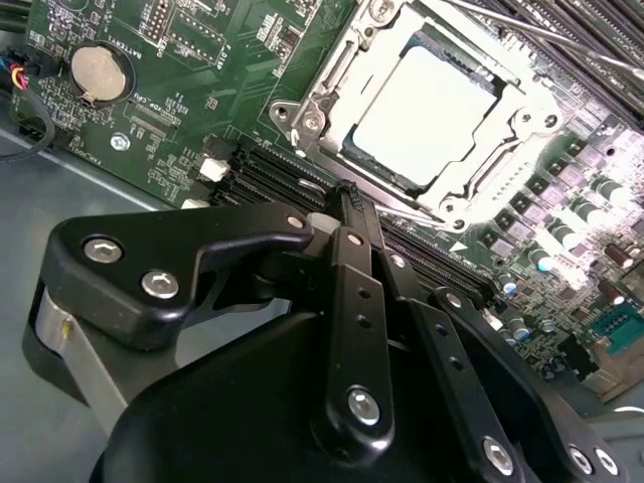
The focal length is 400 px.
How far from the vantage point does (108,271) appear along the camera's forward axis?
2.78 inches

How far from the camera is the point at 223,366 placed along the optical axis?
0.069 meters

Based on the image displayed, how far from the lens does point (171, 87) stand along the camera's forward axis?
0.522ft

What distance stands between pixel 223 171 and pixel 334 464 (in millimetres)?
122

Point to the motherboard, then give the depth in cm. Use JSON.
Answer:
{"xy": [192, 121], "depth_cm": 16.6}

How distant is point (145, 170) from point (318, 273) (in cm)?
10.8

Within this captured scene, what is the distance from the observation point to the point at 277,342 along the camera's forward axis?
0.080 metres

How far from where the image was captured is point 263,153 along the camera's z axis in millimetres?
168

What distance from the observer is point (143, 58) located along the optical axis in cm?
15.4

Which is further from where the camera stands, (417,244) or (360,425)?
(417,244)

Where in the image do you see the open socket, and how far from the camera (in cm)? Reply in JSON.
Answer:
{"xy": [338, 96], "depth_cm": 15.4}

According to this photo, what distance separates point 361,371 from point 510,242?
0.469 feet

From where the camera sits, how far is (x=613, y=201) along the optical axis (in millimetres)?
171

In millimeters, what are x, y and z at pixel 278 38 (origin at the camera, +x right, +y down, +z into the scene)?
(-16, -76, 150)

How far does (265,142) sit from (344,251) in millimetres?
78

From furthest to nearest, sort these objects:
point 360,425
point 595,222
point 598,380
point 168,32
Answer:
1. point 598,380
2. point 595,222
3. point 168,32
4. point 360,425

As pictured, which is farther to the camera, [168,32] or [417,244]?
[417,244]

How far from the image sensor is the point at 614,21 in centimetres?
14.3

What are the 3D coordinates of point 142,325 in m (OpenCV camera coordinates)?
(-0.031, 0.015, 0.069)
